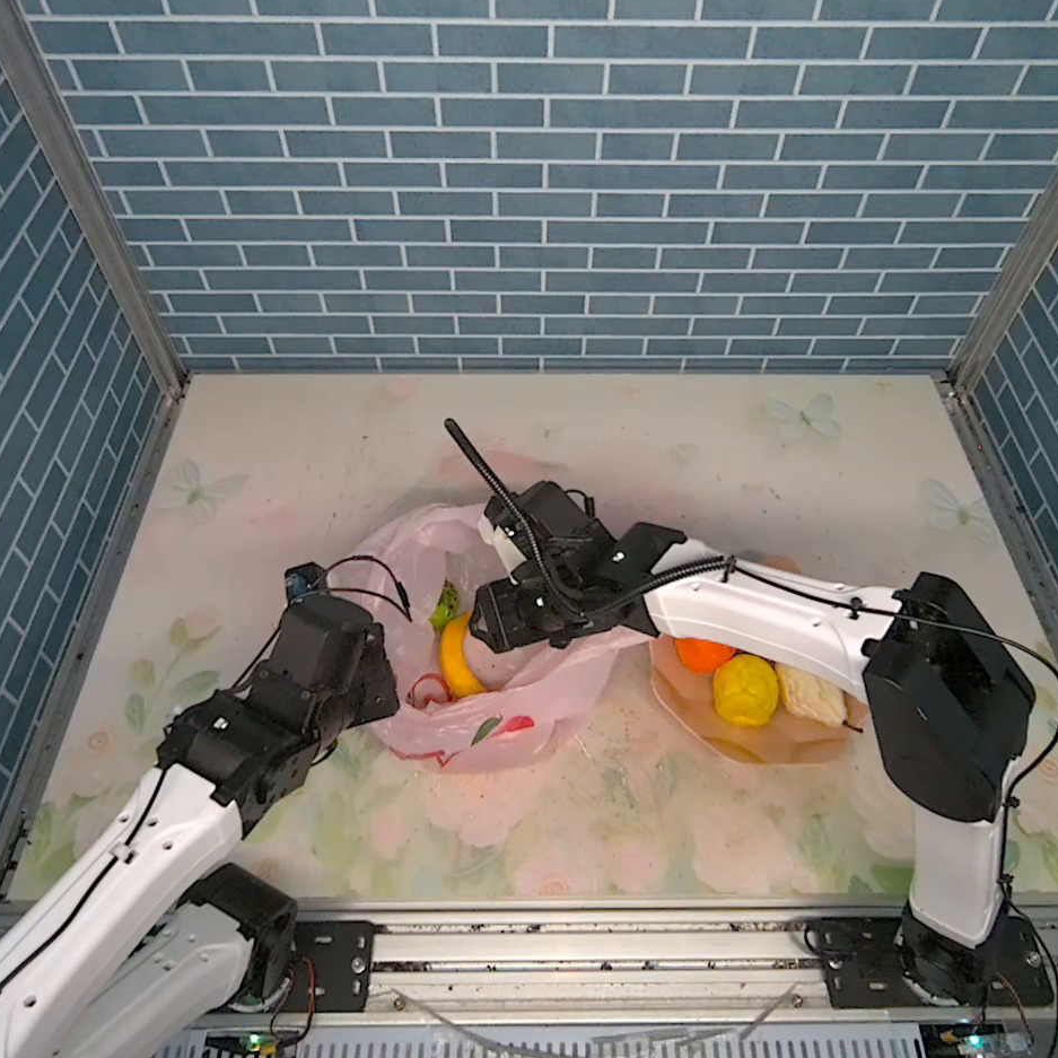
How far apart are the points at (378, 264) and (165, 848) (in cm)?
79.3
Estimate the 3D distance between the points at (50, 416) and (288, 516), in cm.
29.5
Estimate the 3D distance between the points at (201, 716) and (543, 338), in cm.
78.6
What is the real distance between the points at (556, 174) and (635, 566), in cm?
57.1
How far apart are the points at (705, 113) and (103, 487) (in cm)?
89.2
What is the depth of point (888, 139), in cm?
98.4
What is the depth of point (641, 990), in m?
0.742
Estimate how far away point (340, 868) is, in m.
0.809
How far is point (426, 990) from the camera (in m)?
0.744
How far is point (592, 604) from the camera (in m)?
0.655
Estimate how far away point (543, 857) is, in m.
0.819
